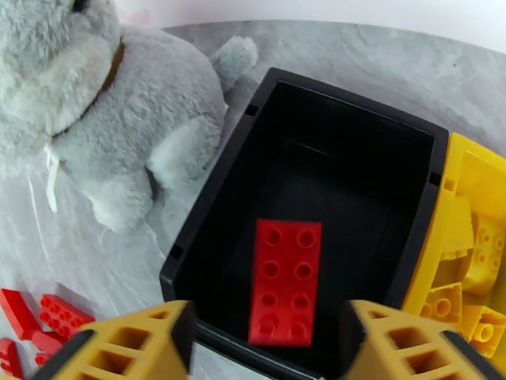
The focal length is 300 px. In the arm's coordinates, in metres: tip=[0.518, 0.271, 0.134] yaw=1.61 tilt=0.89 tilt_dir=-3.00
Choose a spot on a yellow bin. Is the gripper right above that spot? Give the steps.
Yellow bin: at (462, 156)
Going straight down, the gripper lands at: (285, 305)
Error right in the image ≈ 0.108 m
Error up in the image ≈ 0.072 m
Image right, in the arm's axes = (cos(yaw), sin(yaw)) = (cos(1.61), sin(1.61)) = (-0.039, 0.999)
Image up, in the arm's axes = (-sin(yaw), cos(yaw)) = (-0.999, -0.039)
Move = error right * image right + error up * image up = 0.108 * (-0.039, 0.999) + 0.072 * (-0.999, -0.039) = (-0.076, 0.105) m
Target = tip + move = (0.518, 0.271) + (-0.076, 0.105) = (0.442, 0.376) m
Distance to move = sqrt((-0.076)^2 + 0.105^2) = 0.130 m
Lined up (within 0.02 m)? 0.130 >= 0.02, so no
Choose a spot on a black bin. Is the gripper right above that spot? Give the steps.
Black bin: at (363, 103)
Going straight down, the gripper lands at: (285, 305)
Error right in the image ≈ 0.051 m
Error up in the image ≈ 0.108 m
Image right, in the arm's axes = (cos(yaw), sin(yaw)) = (cos(1.61), sin(1.61)) = (-0.039, 0.999)
Image up, in the arm's axes = (-sin(yaw), cos(yaw)) = (-0.999, -0.039)
Move = error right * image right + error up * image up = 0.051 * (-0.039, 0.999) + 0.108 * (-0.999, -0.039) = (-0.110, 0.047) m
Target = tip + move = (0.518, 0.271) + (-0.110, 0.047) = (0.408, 0.318) m
Distance to move = sqrt((-0.110)^2 + 0.047^2) = 0.120 m
Lined up (within 0.02 m)? 0.120 >= 0.02, so no
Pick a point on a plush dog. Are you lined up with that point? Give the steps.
Plush dog: at (82, 93)
Going straight down, the gripper lands at: (285, 305)
Error right in the image ≈ -0.090 m
Error up in the image ≈ 0.093 m
Image right, in the arm's axes = (cos(yaw), sin(yaw)) = (cos(1.61), sin(1.61)) = (-0.039, 0.999)
Image up, in the arm's axes = (-sin(yaw), cos(yaw)) = (-0.999, -0.039)
Move = error right * image right + error up * image up = -0.090 * (-0.039, 0.999) + 0.093 * (-0.999, -0.039) = (-0.089, -0.094) m
Target = tip + move = (0.518, 0.271) + (-0.089, -0.094) = (0.429, 0.177) m
Distance to move = sqrt((-0.089)^2 + (-0.094)^2) = 0.129 m
Lined up (within 0.02 m)? 0.129 >= 0.02, so no
